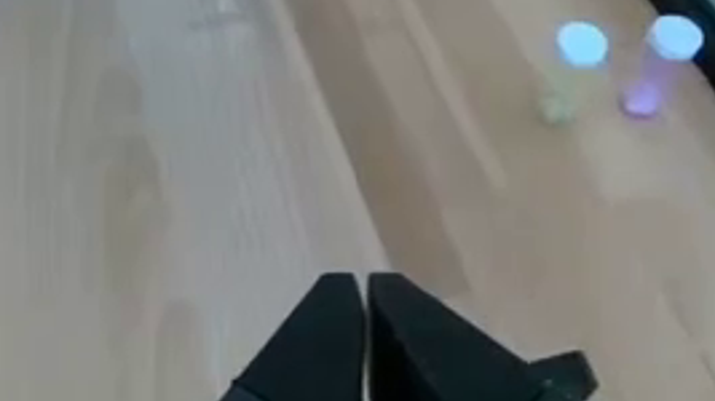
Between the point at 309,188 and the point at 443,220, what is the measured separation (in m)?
0.088

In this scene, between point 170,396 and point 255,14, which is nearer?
point 170,396

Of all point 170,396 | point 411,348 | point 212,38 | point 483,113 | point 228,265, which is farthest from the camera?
point 483,113

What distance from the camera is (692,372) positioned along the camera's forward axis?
0.445 metres

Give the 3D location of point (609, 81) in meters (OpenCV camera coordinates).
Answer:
(0.151, -0.073, 0.543)

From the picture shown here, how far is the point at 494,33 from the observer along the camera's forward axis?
1.825ft

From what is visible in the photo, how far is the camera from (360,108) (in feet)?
1.689

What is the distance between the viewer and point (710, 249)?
1.589 ft

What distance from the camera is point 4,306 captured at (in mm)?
379

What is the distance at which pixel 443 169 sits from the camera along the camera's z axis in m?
0.497

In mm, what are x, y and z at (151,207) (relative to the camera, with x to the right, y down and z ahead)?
(-101, 3, 414)

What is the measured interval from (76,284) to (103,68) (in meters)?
0.131

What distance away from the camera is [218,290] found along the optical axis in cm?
39.4

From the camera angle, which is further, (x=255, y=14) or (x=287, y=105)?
(x=255, y=14)

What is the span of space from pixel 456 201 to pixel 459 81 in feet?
0.286

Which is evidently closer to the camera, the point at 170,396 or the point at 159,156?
the point at 170,396

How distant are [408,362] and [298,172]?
1.149ft

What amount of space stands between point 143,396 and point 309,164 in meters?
0.141

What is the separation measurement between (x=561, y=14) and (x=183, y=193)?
287mm

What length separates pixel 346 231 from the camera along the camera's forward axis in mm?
417

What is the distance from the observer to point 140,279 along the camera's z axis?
1.291ft

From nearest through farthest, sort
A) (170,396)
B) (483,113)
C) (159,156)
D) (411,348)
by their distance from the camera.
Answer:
(411,348), (170,396), (159,156), (483,113)

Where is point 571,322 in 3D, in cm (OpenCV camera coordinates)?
(10.6, 6.1, 45.3)
